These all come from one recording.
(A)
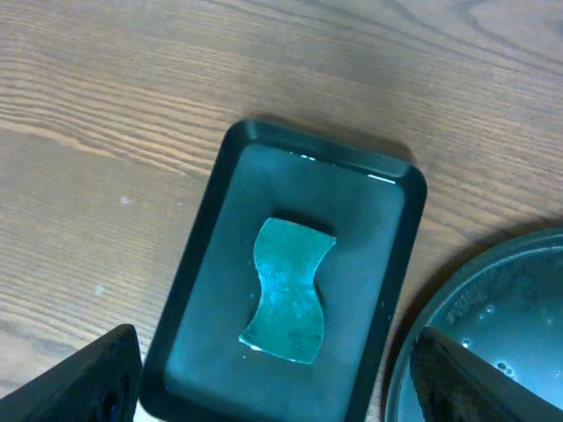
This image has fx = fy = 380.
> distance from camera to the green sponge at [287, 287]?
0.330 meters
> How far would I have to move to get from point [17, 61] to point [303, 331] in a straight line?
0.427 meters
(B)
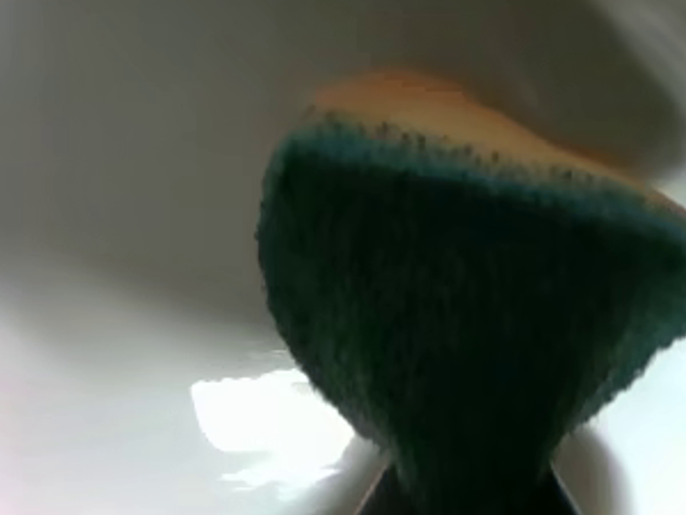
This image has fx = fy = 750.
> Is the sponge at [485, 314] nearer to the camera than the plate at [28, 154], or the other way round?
the sponge
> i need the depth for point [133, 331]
0.118 meters
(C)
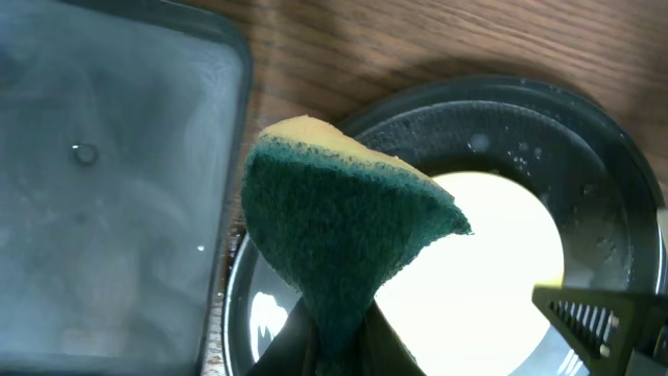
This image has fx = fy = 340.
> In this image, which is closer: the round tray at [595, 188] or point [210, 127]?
point [210, 127]
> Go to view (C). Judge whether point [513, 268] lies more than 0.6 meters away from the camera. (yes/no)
no
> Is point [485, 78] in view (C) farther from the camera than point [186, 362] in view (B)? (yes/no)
yes
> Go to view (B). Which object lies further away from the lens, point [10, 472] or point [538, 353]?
point [10, 472]
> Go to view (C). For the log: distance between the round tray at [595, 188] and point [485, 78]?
0.137 meters
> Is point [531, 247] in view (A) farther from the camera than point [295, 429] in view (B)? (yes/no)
yes
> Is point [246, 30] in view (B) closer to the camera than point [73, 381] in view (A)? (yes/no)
no
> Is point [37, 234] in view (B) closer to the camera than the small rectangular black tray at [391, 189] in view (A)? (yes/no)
yes
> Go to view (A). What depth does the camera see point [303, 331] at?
0.323 meters
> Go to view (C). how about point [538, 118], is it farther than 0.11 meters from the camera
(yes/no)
yes
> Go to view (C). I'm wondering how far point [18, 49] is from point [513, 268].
0.365 meters
